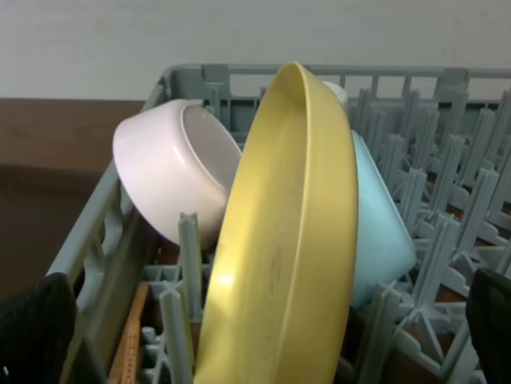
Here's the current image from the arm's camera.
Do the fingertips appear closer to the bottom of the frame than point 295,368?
no

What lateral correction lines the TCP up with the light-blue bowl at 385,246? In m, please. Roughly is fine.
0.07 meters to the right

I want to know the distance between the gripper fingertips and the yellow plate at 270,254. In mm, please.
~134 millimeters

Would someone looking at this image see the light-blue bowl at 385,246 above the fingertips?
yes

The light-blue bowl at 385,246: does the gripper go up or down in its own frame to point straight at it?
down

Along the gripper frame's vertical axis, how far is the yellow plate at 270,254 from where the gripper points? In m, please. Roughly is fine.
0.07 meters down

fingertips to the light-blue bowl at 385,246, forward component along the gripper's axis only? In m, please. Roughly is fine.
~0.11 meters

